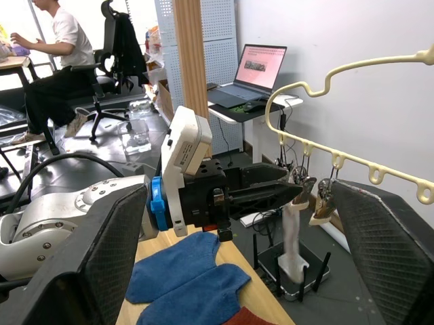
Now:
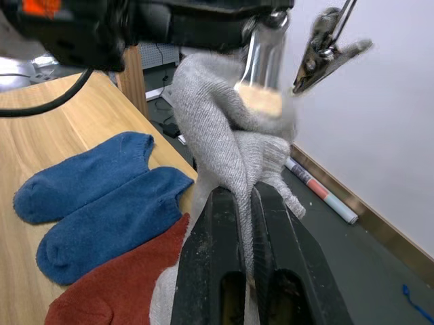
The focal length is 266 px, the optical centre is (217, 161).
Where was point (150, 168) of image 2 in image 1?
[217, 264]
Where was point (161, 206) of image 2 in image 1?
[225, 299]
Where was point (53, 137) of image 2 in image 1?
hidden
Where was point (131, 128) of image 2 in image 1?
hidden
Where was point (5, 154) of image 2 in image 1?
hidden
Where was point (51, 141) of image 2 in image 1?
hidden
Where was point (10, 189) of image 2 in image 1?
hidden
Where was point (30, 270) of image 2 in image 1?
out of view
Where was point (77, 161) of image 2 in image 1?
[164, 254]
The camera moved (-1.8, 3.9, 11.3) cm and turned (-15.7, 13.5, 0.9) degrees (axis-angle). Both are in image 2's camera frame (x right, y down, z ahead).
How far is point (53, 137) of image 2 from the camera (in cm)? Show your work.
Same point in image 1: hidden, so can't triangulate
Estimated depth ≈ 37.7 cm
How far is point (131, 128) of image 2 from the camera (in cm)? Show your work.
Same point in image 1: hidden, so can't triangulate
Estimated depth ≈ 40.1 cm
